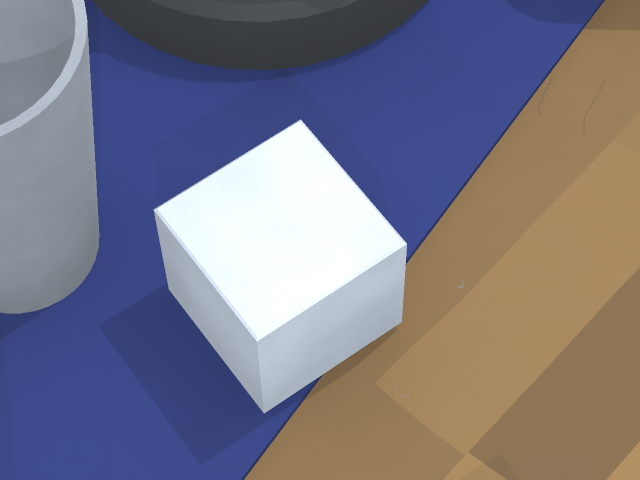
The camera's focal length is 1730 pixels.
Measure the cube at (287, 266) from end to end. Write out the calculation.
Physical span ≈ 7.1 cm
Edge pixels: (222, 167), (347, 356)
Apparent span = sqrt((347 - 222)^2 + (356 - 167)^2) = 227 px
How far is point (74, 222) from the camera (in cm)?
50.2
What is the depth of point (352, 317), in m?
0.503
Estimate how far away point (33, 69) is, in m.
0.506
